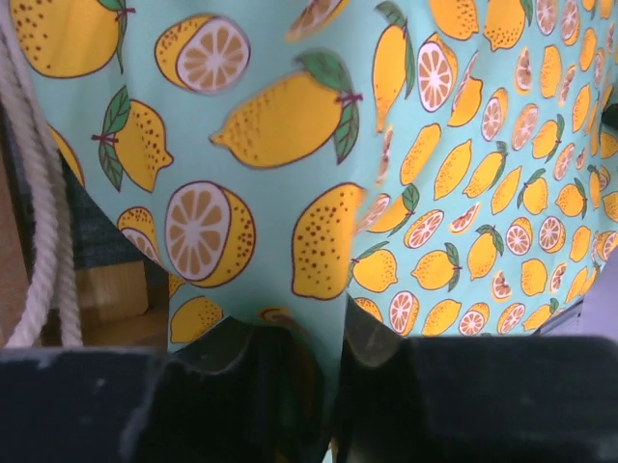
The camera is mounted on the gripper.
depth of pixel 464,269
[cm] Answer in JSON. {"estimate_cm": 18.7}
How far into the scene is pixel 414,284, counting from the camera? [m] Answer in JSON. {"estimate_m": 0.174}
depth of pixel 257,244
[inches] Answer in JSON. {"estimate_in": 3.2}
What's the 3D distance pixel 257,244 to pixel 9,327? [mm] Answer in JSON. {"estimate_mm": 86}
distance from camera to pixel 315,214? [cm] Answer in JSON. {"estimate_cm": 7.8}
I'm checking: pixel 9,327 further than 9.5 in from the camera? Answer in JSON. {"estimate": false}
